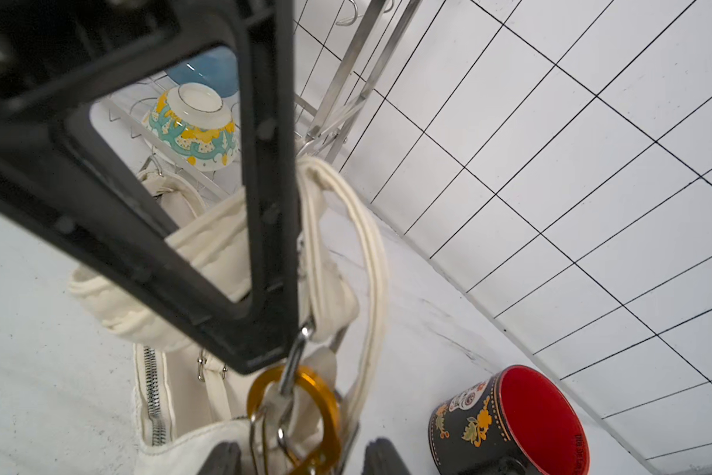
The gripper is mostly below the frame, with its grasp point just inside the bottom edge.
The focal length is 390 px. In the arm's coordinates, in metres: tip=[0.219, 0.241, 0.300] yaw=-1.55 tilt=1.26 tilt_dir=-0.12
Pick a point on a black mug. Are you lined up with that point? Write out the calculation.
Black mug: pixel (507, 442)
Spot straight below the gripper: (305, 460)
Error right in the image ≈ 0.274 m
Error up in the image ≈ 0.093 m
Image right, in the arm's axes = (cos(yaw), sin(yaw)) = (cos(-1.55), sin(-1.55)) = (0.021, -1.000)
Image up, in the arm's axes = (-sin(yaw), cos(yaw)) = (1.000, 0.021)
Move = error right × image right + error up × image up = 0.274 × (0.021, -1.000) + 0.093 × (1.000, 0.021) = (0.099, -0.272) m
New position = tip + move = (0.219, 0.241) + (0.099, -0.272) = (0.318, -0.031) m
Length of the move = √(0.099² + (-0.272)²) = 0.289 m
Lined up (within 0.02 m)? 0.289 ≥ 0.02, so no
